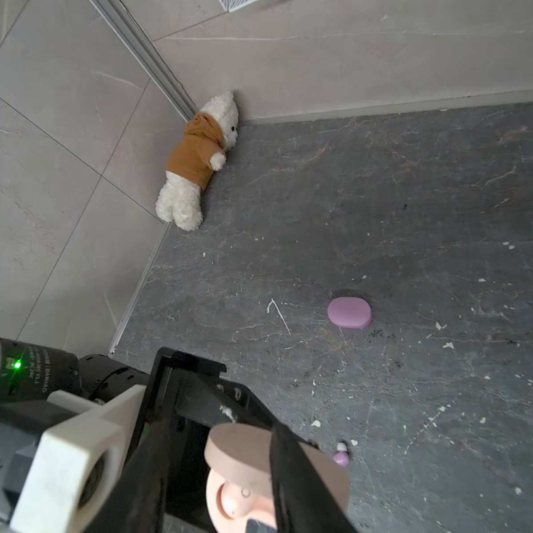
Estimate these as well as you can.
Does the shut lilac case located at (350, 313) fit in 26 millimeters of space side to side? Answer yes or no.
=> No.
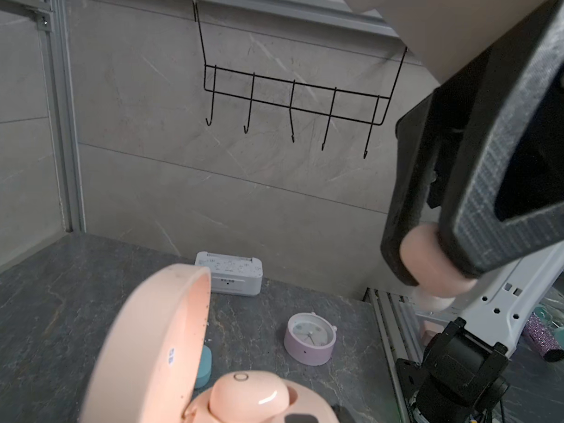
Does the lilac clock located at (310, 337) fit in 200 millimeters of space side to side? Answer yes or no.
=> Yes.
